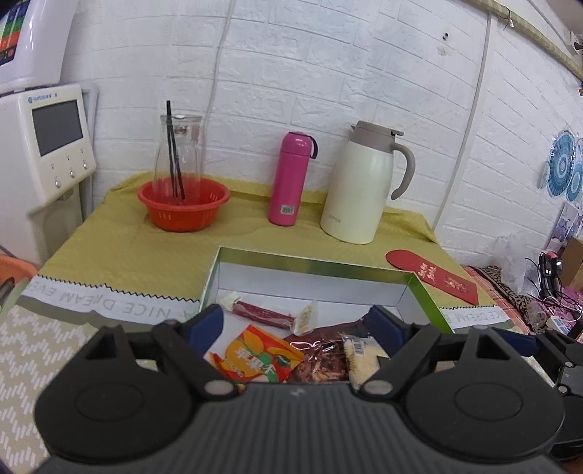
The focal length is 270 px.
**Question:** If a scanner read the photo column by column starting from the right, which would it reach first: the red packet at (454,285) or the pink bottle at (294,155)?
**Answer:** The red packet.

**Question:** If you nudge a selection box from the cream thermos jug to the red packet at (454,285) on this image using arrow keys, do you press right or left?
**Answer:** Right.

